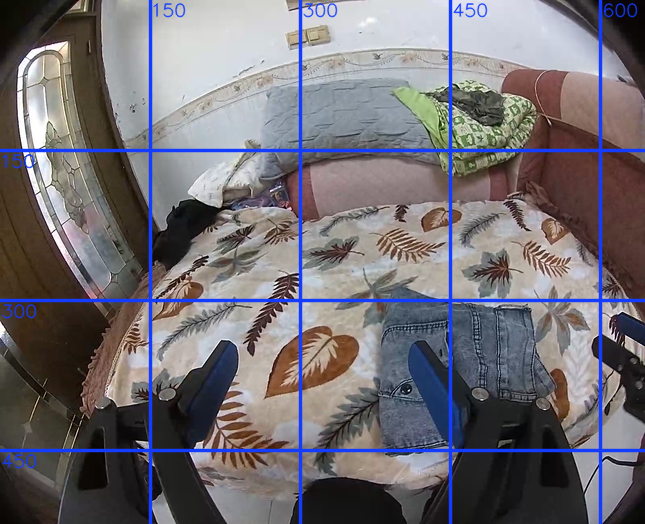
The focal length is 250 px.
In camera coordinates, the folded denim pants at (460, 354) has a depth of 264 mm.
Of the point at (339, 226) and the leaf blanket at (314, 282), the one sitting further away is the point at (339, 226).
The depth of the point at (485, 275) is 432 mm.
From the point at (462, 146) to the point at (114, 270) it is 1471 mm.
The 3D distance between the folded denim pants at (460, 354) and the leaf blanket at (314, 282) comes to 336 mm.
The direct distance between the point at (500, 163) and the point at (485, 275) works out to 579 mm.
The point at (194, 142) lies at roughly 952 mm from the camera.
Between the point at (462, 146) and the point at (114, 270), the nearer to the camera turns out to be the point at (462, 146).
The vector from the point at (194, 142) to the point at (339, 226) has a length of 867 mm.
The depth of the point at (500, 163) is 665 mm.
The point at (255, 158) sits 826 mm from the camera.
